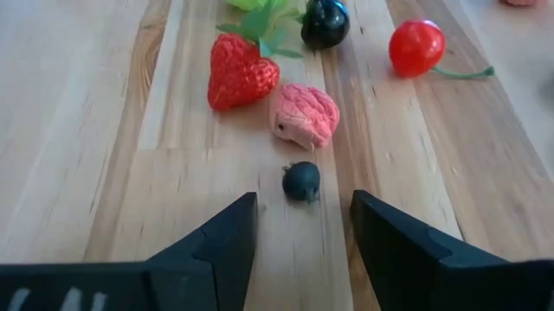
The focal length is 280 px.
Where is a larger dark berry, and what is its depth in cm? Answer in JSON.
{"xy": [325, 21], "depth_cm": 13.6}
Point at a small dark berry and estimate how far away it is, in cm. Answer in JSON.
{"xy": [301, 180], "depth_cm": 10.5}
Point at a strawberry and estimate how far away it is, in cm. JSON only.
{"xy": [240, 71], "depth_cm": 11.4}
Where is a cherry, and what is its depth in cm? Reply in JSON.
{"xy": [416, 46], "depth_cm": 12.6}
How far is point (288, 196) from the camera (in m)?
0.113
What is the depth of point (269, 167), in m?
0.119
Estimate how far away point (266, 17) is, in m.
0.113
